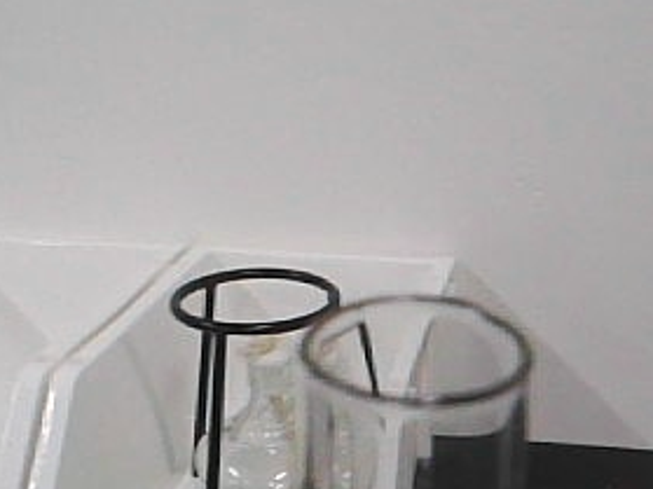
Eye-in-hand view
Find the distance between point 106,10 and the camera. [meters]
0.655 meters
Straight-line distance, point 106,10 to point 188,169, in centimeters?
9.8 centimeters
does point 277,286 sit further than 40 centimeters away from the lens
Yes
